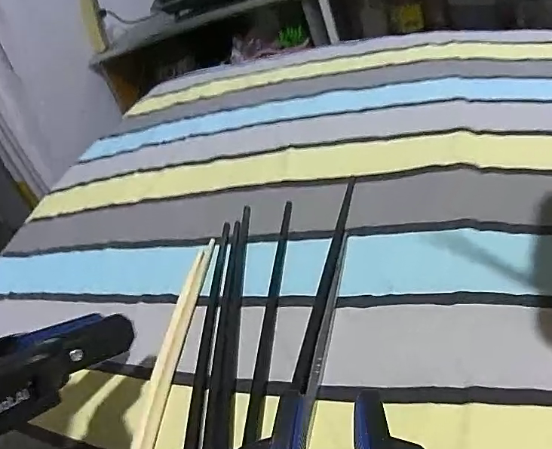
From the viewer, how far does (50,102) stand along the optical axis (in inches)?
48.74

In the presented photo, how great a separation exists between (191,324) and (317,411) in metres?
0.097

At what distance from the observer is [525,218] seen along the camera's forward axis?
0.229 metres

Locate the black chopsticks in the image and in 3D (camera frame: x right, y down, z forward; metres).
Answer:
(269, 311), at (-0.004, 0.045, 0.240)

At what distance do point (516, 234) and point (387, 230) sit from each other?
7.2 cm

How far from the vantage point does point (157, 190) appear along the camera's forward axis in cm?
39.1

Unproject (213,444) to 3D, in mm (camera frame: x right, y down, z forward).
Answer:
(-29, 96, 189)

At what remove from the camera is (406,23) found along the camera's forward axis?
1.362m

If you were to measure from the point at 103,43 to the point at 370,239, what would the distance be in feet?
4.582

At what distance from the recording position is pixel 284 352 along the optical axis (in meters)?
0.216

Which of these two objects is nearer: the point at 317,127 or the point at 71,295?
the point at 71,295

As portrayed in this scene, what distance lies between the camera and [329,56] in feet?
1.728

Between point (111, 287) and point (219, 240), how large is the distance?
8.4cm

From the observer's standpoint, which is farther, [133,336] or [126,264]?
[126,264]

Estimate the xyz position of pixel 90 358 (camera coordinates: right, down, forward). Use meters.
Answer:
(-0.084, 0.056, 0.189)

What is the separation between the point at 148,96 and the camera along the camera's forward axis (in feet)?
2.114

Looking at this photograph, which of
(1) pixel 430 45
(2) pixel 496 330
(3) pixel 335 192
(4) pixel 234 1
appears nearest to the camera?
(2) pixel 496 330

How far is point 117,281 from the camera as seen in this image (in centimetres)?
31.1
